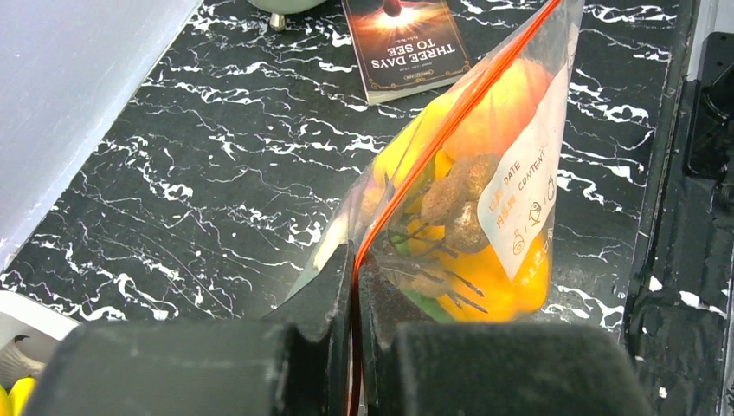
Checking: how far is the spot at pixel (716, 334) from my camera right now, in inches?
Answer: 12.8in.
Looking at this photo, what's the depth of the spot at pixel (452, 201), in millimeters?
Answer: Depth: 162mm.
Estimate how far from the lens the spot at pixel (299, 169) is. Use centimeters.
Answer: 47.1cm.
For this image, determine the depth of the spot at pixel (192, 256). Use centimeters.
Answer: 44.8cm or so.
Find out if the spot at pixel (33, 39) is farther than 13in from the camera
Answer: yes
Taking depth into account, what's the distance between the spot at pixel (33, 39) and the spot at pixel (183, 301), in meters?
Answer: Estimated: 0.389m.
